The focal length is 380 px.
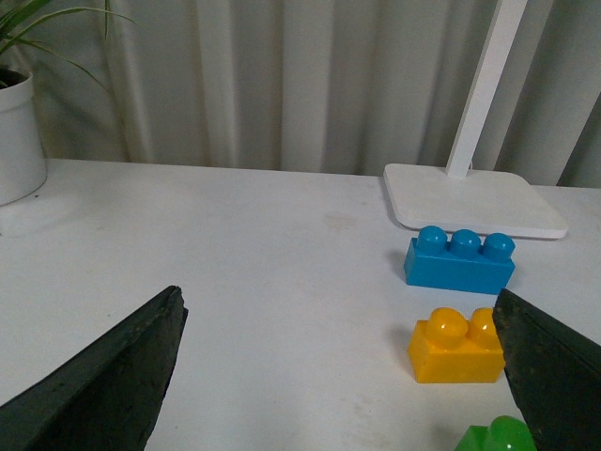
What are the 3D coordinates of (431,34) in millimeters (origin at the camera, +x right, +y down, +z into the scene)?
(194, -291, 551)

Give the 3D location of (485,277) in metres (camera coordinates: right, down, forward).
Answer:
(0.184, 0.047, 0.372)

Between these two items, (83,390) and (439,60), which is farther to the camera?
(439,60)

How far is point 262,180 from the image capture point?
584 millimetres

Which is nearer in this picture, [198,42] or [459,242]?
[459,242]

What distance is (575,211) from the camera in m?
0.54

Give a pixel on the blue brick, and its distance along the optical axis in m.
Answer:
[460, 262], 0.365 m

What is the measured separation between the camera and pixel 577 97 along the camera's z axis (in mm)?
559

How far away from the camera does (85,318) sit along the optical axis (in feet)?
1.11

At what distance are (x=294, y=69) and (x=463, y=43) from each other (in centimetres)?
26.6

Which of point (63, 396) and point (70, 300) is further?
point (70, 300)

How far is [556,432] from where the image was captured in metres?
0.08

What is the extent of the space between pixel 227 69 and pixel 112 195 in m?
0.26

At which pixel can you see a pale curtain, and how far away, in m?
[283,85], 0.603 m

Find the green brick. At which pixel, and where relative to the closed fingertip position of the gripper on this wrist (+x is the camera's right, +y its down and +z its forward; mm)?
(498, 437), offset (100, 97, 105)

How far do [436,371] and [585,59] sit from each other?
536 millimetres

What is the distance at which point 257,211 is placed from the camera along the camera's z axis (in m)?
0.50

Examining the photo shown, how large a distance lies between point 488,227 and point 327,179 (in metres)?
0.24

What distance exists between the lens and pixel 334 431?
0.26 metres

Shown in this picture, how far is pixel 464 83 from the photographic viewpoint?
60.4 centimetres

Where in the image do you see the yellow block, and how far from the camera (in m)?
(457, 349), 0.273 m

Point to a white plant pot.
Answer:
(19,136)
